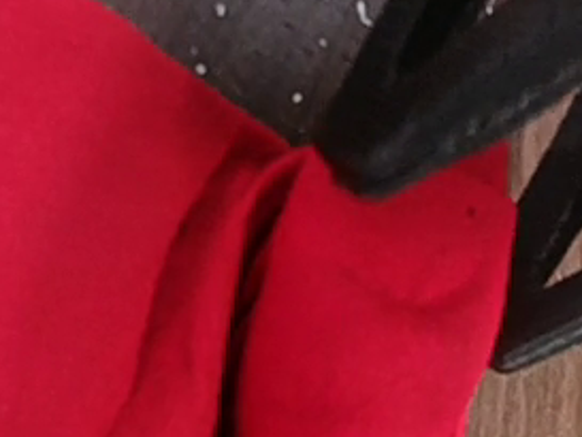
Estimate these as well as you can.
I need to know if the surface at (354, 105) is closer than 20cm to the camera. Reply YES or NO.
YES.
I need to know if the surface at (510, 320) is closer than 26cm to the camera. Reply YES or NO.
YES.
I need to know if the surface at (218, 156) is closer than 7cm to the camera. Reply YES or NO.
NO.
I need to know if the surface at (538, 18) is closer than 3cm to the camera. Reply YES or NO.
NO.
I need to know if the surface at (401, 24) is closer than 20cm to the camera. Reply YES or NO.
YES.
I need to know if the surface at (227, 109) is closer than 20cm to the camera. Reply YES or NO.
YES.
